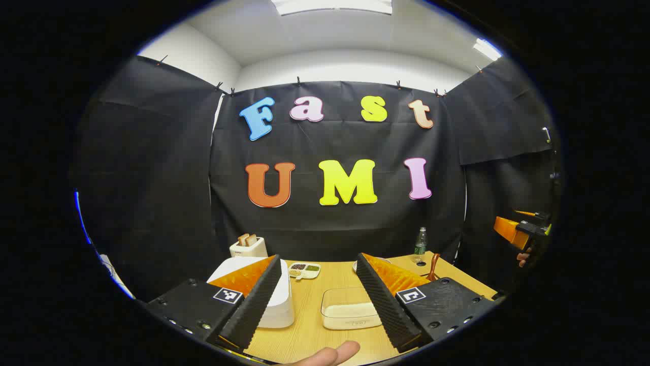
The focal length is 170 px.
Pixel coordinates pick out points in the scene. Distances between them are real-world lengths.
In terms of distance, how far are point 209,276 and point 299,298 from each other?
2.378 feet

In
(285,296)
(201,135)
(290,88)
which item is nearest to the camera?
(285,296)

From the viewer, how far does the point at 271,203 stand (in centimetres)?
92.1

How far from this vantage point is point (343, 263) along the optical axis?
0.787 meters

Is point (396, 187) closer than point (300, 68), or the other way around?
point (396, 187)

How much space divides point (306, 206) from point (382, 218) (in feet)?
1.495

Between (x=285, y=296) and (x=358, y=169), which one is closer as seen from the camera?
(x=285, y=296)

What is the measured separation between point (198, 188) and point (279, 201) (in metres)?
0.532

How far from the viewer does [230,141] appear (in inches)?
36.34

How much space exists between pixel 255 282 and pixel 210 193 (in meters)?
1.065

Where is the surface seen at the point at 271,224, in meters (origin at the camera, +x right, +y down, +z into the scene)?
(-0.312, 0.255, 0.904)

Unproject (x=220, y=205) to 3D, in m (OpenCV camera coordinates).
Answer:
(-0.682, 0.141, 0.895)

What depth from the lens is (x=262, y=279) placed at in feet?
0.283

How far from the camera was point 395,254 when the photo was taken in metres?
0.893

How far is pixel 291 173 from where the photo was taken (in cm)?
93.4

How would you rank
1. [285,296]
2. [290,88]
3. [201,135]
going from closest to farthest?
[285,296]
[201,135]
[290,88]

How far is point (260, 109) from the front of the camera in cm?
95.6

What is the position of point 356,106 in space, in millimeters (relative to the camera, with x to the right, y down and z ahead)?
(209, -599, 936)

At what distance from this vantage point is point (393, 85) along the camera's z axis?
36.13 inches

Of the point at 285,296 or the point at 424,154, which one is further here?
the point at 424,154

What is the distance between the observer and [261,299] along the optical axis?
2.83 inches

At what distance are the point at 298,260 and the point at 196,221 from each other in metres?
0.689

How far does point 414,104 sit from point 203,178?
1.526 meters
